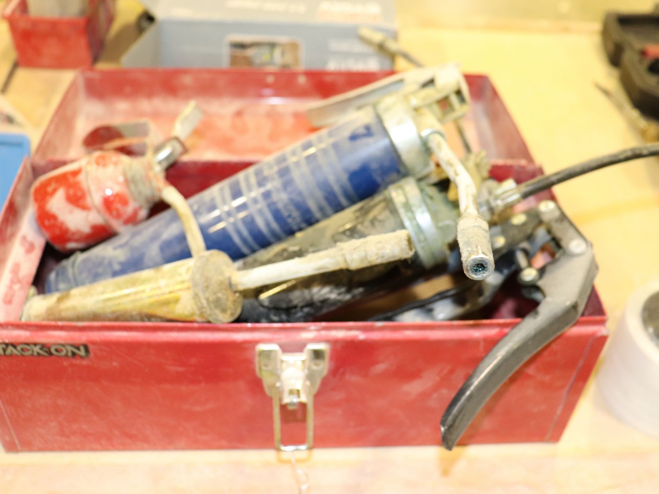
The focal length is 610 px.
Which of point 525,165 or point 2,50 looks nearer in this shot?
point 525,165

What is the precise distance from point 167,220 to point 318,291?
167mm

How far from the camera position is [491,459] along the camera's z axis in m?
0.56

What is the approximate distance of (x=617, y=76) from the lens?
102 centimetres

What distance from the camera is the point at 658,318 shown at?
0.56 meters

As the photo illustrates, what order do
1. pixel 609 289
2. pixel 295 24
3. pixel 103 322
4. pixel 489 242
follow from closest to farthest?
1. pixel 489 242
2. pixel 103 322
3. pixel 609 289
4. pixel 295 24

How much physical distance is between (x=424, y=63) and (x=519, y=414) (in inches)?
26.1

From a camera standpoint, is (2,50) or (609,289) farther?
(2,50)

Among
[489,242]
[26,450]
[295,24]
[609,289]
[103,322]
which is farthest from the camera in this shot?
[295,24]

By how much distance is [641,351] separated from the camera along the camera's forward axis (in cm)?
55

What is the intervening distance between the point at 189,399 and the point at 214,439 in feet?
0.21

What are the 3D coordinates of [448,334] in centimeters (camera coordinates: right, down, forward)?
(9, 7, 47)

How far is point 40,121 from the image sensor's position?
87 centimetres

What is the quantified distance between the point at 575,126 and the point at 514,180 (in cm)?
37

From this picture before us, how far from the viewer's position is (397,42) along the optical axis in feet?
3.05

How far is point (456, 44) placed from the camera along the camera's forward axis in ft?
3.54

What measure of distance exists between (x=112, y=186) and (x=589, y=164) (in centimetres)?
43

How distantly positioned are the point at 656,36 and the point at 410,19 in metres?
0.42

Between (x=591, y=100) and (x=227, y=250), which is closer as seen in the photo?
(x=227, y=250)

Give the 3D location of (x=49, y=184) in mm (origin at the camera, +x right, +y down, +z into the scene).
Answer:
(-267, -60, 582)

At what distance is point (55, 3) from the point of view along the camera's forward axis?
2.90 ft

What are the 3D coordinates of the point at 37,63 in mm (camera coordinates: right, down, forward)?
(-451, -284, 943)

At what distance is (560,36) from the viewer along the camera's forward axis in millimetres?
1124
